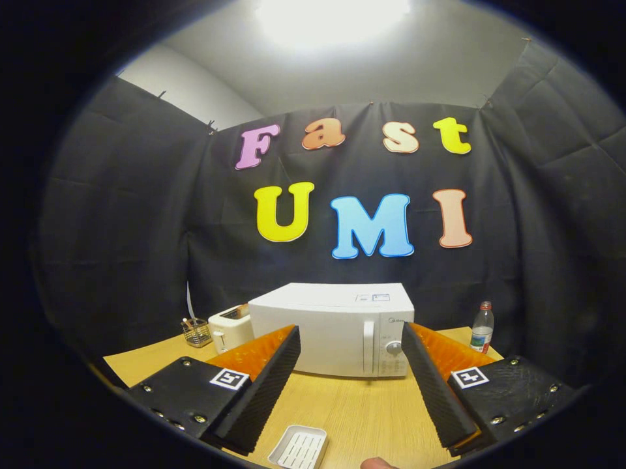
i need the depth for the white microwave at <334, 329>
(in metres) 0.416
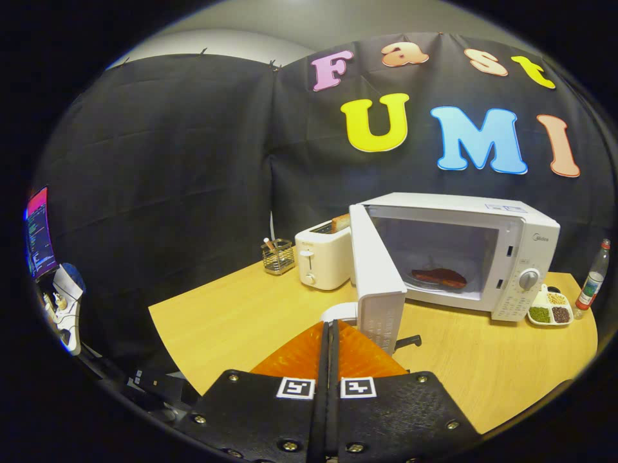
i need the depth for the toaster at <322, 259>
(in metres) 0.487
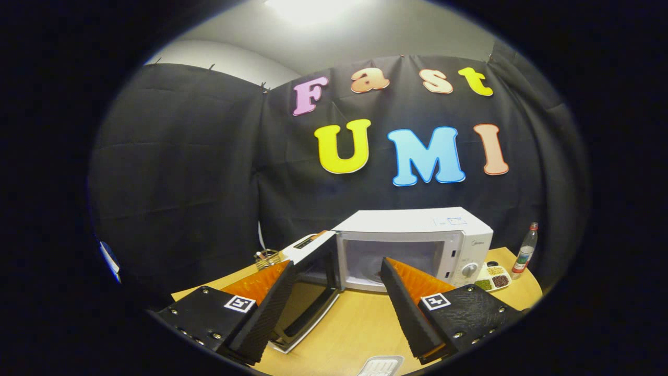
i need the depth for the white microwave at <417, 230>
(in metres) 0.351
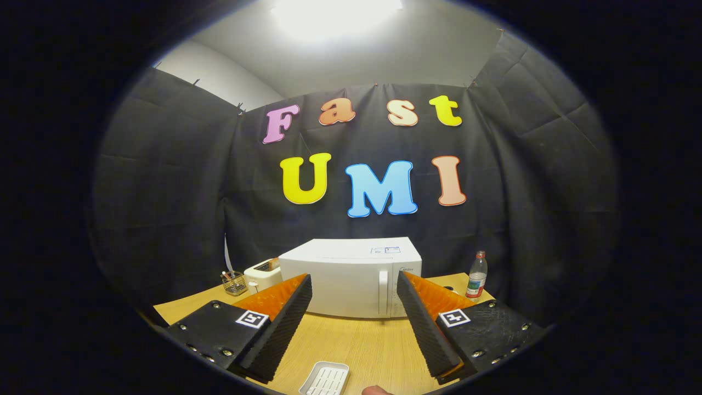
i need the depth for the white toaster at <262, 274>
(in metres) 0.487
